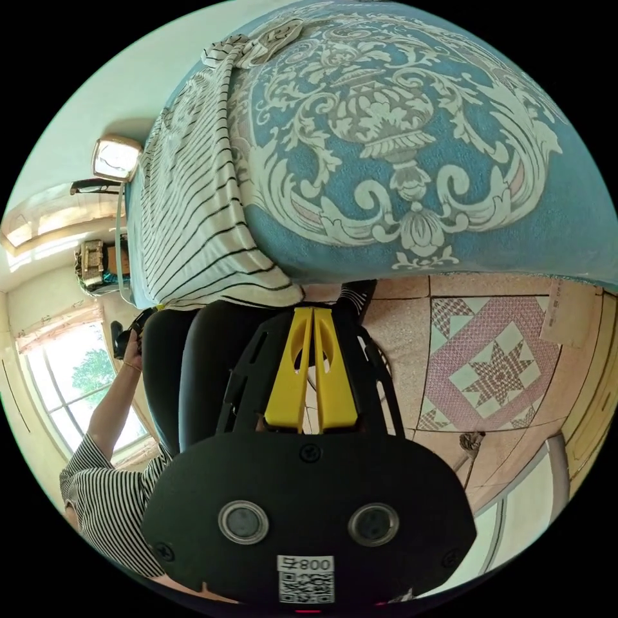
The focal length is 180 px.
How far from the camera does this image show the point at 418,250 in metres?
0.112

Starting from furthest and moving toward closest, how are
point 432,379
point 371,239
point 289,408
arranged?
point 432,379
point 371,239
point 289,408

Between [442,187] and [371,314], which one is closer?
[442,187]

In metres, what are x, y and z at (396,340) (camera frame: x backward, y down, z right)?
(-0.648, 0.106, 0.342)

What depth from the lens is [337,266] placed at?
0.157 meters

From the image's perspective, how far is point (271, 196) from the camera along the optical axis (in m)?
0.127

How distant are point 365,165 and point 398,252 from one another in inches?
2.56

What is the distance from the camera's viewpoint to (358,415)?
61 mm

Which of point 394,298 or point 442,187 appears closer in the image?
point 442,187

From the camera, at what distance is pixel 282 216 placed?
129 mm

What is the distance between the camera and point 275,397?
66 millimetres

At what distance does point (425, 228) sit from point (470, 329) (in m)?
0.628

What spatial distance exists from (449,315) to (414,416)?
1.653 feet

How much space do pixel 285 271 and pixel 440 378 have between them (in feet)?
2.424

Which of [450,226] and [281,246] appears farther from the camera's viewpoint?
[281,246]

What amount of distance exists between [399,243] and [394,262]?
0.026m

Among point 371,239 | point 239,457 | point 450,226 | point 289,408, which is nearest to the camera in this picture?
point 239,457

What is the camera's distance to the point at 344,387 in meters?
0.070

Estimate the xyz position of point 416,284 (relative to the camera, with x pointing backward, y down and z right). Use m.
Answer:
(-0.558, -0.099, 0.375)

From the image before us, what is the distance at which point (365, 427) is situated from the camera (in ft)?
0.183

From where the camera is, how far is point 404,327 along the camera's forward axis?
2.024ft

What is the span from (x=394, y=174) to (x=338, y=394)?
0.392ft

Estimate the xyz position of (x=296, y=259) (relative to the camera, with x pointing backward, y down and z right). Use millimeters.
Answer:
(-157, -48, -10)
